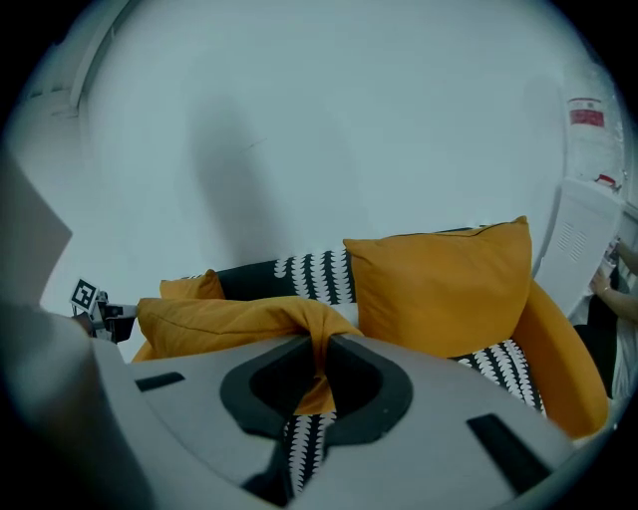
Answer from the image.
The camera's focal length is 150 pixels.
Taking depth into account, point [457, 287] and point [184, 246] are 98.7 cm apart.
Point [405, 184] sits 35.0 cm from the camera.
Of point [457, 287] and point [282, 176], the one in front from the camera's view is point [457, 287].
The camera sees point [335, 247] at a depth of 47.9 cm.
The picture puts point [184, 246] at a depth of 57.5 cm.
